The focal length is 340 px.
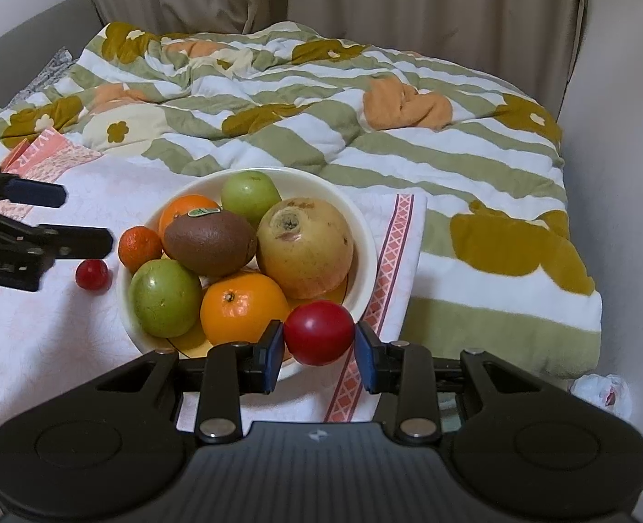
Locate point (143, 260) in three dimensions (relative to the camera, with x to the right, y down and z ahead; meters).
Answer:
(-0.131, 0.000, 0.229)

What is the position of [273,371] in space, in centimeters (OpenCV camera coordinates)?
(-1.5, 3.6, 10.6)

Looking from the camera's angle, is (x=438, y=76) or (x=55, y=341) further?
(x=438, y=76)

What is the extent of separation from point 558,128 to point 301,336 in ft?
3.383

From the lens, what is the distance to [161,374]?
0.255 ft

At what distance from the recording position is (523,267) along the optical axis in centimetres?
37.2

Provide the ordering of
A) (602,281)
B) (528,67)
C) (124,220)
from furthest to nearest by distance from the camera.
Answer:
(528,67), (602,281), (124,220)

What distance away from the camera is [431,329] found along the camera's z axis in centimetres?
38.8

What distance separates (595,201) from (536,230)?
1.601 ft

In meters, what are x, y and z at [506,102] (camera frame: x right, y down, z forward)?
(0.512, -0.430, 0.765)

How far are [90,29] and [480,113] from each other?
5.853 feet

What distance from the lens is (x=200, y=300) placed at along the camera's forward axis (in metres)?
0.225

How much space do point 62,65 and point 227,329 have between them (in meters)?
1.637

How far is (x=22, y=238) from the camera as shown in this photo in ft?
0.386

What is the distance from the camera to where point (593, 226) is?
65.2 centimetres

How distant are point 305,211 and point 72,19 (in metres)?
1.795

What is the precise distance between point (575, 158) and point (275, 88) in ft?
2.946

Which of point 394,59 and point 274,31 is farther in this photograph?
point 274,31

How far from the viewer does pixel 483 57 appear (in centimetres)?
100.8

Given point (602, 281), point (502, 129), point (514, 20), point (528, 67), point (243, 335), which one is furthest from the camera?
point (528, 67)

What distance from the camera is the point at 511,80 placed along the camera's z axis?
1.032m

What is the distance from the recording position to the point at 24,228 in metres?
0.118

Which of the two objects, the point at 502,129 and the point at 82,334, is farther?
the point at 502,129
